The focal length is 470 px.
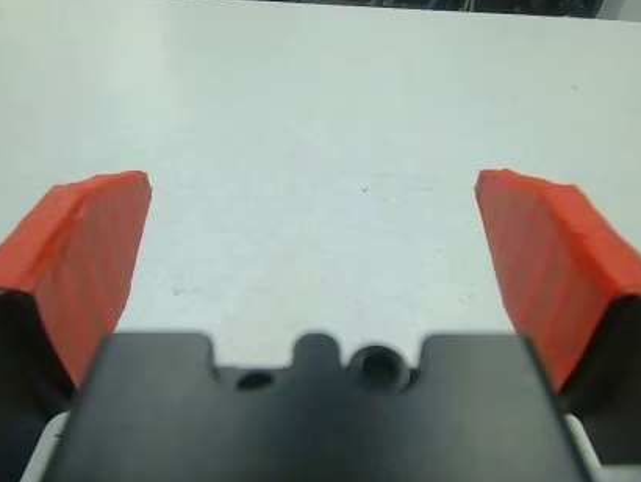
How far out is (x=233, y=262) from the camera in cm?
22.2

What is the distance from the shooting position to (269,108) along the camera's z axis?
13.72 inches

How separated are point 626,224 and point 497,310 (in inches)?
4.49

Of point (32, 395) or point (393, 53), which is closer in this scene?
point (32, 395)

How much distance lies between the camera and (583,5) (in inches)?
101.01

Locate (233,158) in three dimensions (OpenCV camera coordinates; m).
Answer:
(-0.055, -0.052, 0.292)

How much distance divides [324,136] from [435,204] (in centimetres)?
9.7

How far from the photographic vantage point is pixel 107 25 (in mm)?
482

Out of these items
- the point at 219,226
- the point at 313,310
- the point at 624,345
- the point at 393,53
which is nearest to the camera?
the point at 624,345

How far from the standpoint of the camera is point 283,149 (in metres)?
0.304

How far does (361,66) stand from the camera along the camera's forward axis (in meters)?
0.423

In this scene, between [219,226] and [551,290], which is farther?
[219,226]

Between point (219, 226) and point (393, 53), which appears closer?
point (219, 226)

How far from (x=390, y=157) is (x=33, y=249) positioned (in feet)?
0.822

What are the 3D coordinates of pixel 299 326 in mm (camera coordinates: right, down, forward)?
(-9, 35, 194)

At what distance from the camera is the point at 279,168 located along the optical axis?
28.6cm

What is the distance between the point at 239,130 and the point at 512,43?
344mm

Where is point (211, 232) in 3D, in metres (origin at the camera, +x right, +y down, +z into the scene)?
(-0.055, -0.004, 0.237)

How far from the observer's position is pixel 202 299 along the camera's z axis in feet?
0.665

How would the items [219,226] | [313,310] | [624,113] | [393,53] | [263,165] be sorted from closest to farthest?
[313,310], [219,226], [263,165], [624,113], [393,53]

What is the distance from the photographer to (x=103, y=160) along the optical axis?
28.4cm

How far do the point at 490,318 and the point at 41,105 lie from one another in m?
0.336
